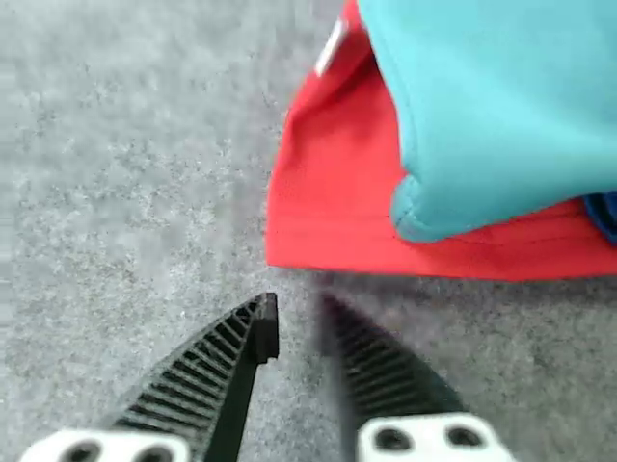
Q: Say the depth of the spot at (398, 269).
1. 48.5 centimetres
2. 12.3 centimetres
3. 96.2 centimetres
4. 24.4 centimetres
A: 2.
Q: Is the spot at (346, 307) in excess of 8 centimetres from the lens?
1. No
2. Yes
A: 2.
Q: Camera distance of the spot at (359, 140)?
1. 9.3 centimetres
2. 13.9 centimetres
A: 2.
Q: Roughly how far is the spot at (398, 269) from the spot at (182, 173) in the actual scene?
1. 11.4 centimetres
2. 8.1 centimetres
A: 2.
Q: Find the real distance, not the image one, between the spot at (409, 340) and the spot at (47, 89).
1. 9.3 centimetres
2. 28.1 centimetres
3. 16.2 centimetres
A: 3.
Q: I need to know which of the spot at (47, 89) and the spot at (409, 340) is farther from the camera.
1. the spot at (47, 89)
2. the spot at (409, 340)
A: 1.
